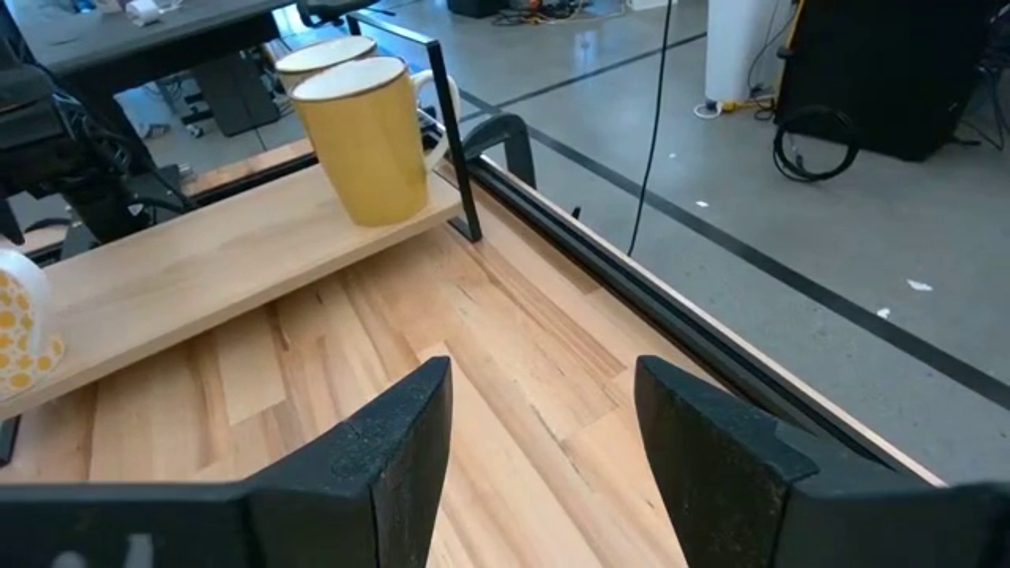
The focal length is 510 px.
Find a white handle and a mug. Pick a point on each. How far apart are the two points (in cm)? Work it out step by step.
White handle: at (418, 79), depth ~ 41.1 cm
Mug: at (355, 104), depth ~ 37.8 cm
Gap in the image plane ~ 5.2 cm
Depth gap = 41.1 - 37.8 = 3.3 cm
Total distance = sqrt(gap in the image plane**2 + depth gap**2) = sqrt(5.2**2 + 3.3**2) = 6.2 cm
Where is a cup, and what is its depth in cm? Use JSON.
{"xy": [29, 338], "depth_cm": 34.1}
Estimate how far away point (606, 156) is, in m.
2.25
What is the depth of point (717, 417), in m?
0.07
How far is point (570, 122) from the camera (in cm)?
259.7
